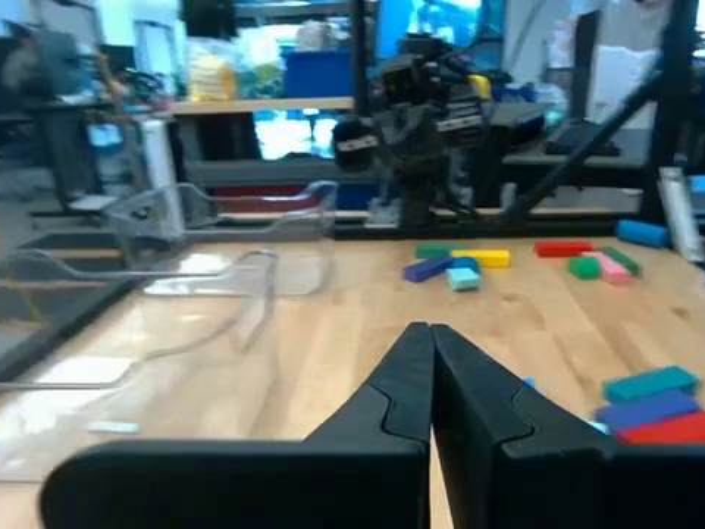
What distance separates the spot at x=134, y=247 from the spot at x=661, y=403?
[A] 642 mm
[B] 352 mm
[A] 642 mm
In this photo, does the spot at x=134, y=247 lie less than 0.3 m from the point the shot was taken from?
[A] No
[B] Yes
[A] No
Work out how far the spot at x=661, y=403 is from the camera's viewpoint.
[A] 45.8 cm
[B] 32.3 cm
[B] 32.3 cm
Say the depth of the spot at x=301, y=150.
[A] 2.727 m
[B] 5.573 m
[A] 2.727 m
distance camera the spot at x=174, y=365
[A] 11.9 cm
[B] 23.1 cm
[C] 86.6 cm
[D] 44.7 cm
[D] 44.7 cm
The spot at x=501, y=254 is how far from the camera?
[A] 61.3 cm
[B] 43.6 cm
[A] 61.3 cm
